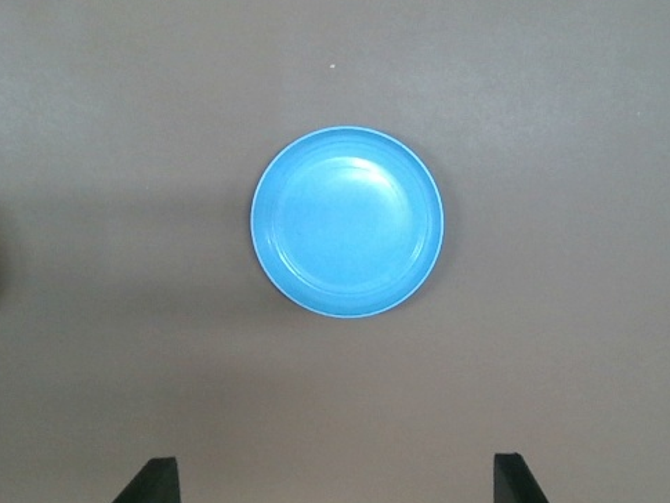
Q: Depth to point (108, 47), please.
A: Maybe 557 mm.
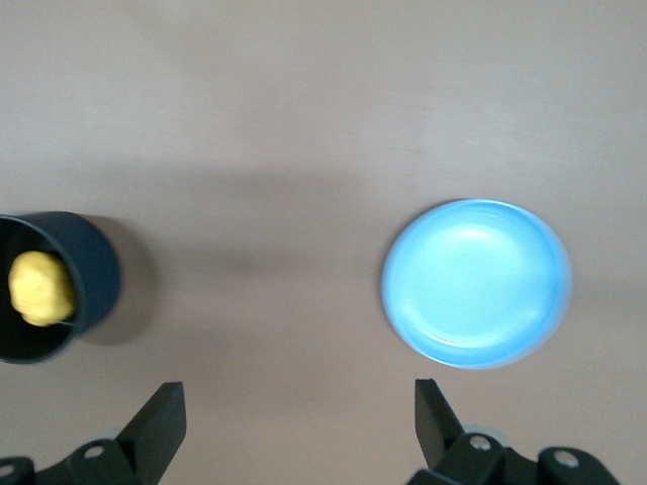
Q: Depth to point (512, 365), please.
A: Maybe 474 mm.
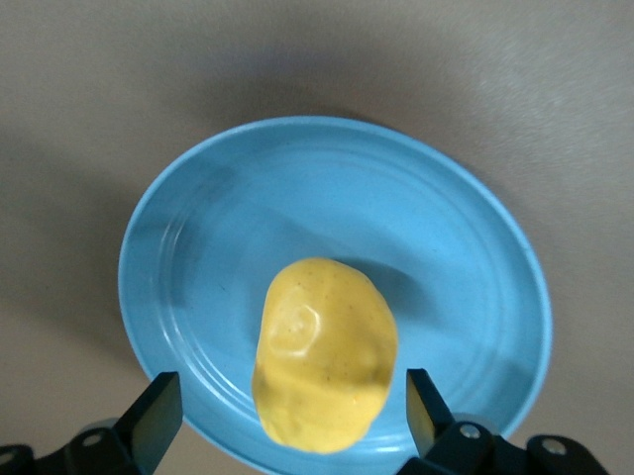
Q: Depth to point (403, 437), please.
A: Maybe 200 mm.
